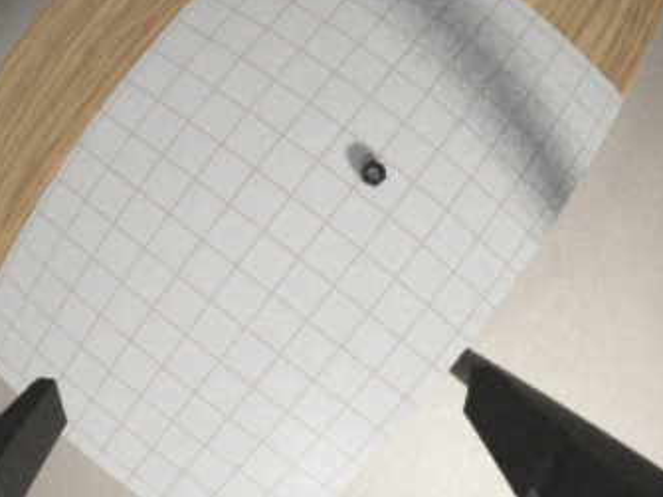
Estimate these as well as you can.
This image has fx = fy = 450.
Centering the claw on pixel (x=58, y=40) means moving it 21 cm to the left and 17 cm up.
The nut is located 29 cm from the end effector's fingertips.
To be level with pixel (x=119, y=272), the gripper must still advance 28 cm.
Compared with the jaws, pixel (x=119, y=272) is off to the left.
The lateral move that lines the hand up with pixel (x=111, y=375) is 14 cm to the left.
